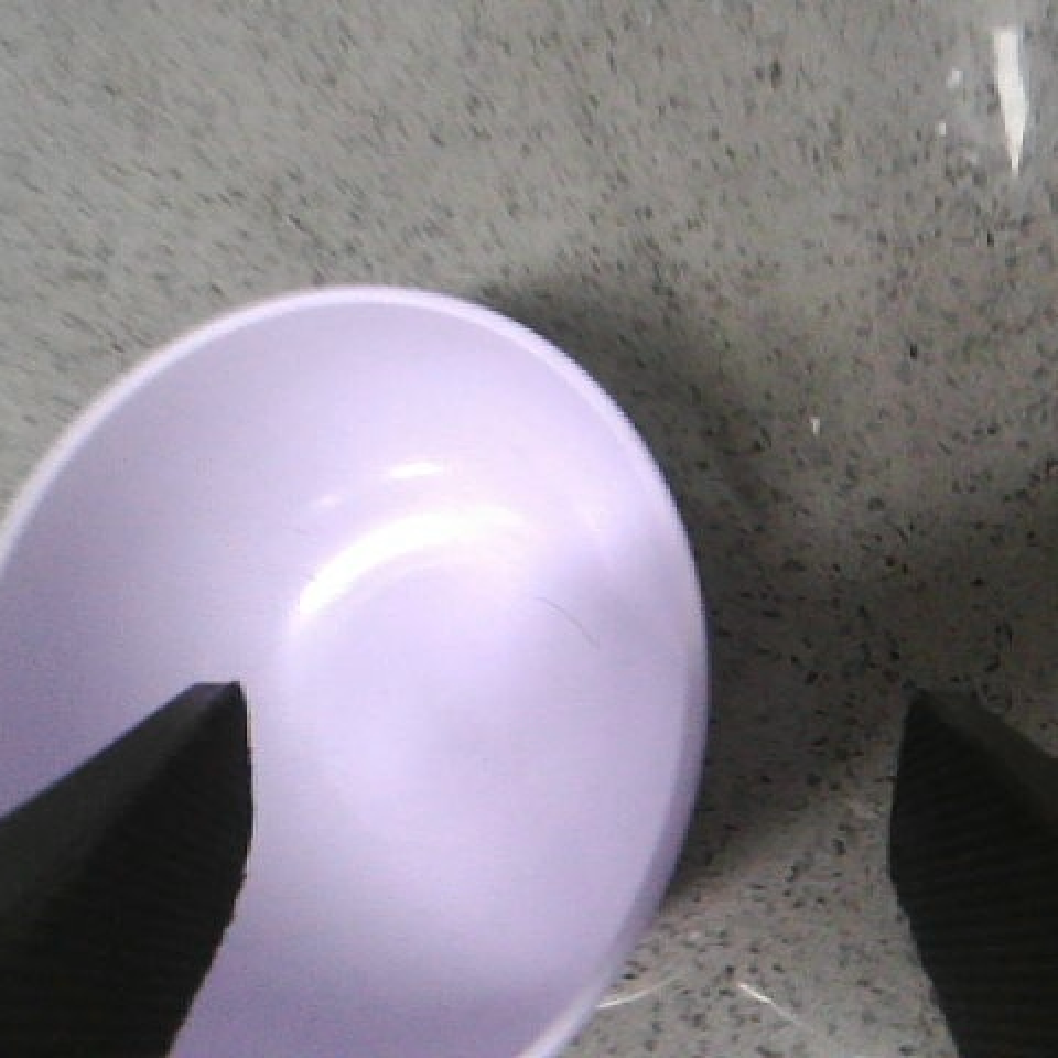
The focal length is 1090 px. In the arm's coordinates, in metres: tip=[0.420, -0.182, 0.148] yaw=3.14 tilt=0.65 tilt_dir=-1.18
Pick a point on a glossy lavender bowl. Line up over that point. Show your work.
Glossy lavender bowl: at (364, 505)
Where the gripper would land: (688, 755)
Error right in the picture: about -0.061 m
Error up in the picture: about 0.045 m
Picture right, in the arm's axes = (cos(yaw), sin(yaw)) = (cos(3.14), sin(3.14)) = (-1.000, 0.002)
Picture up, in the arm's axes = (-sin(yaw), cos(yaw)) = (-0.002, -1.000)
Move = error right * picture right + error up * picture up = -0.061 * (-1.000, 0.002) + 0.045 * (-0.002, -1.000) = (0.061, -0.045) m
Goal = tip + move = (0.420, -0.182) + (0.061, -0.045) = (0.481, -0.227) m
Distance to move = sqrt(0.061^2 + (-0.045)^2) = 0.076 m
Lined up before moving (within 0.02 m)? 0.076 >= 0.02, so no
